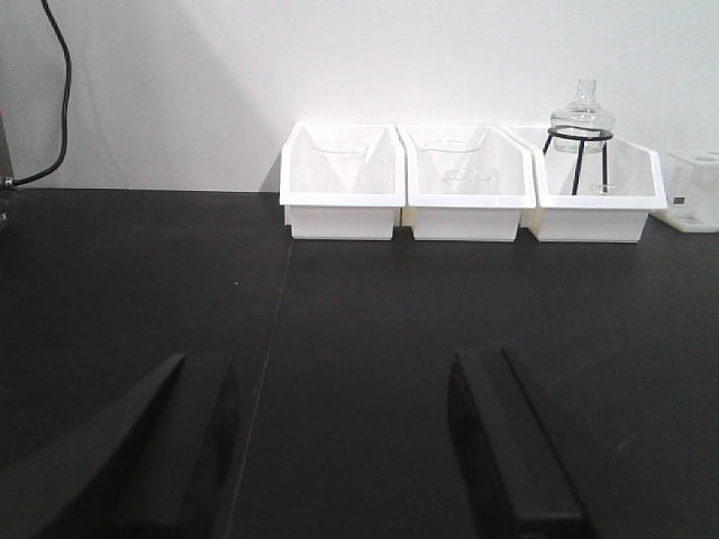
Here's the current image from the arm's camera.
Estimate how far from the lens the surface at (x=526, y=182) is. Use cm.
Depth: 68.5 centimetres.
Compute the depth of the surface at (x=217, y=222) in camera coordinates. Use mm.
Estimated at 754 millimetres.
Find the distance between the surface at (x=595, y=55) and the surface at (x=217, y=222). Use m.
Just about 0.597 metres.
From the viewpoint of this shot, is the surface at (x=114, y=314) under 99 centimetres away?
yes
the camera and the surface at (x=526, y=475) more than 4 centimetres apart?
yes
